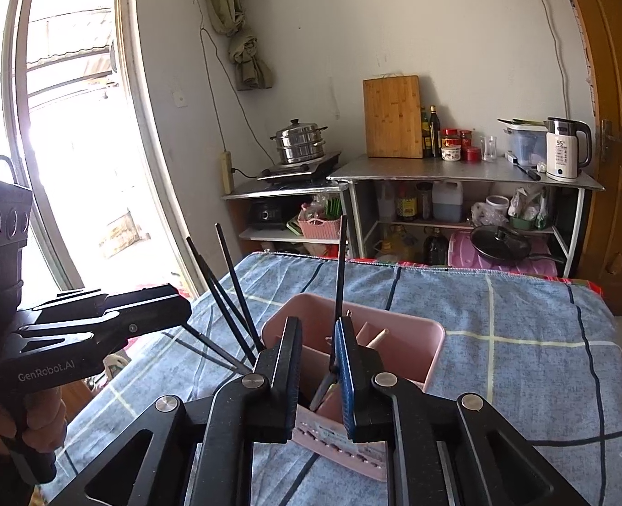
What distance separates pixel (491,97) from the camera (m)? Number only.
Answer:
1.023
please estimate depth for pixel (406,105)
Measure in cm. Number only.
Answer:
121.7
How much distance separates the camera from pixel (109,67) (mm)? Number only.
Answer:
1899
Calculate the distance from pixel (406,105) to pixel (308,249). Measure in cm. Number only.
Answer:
99.3
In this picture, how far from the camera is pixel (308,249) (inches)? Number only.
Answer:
66.7
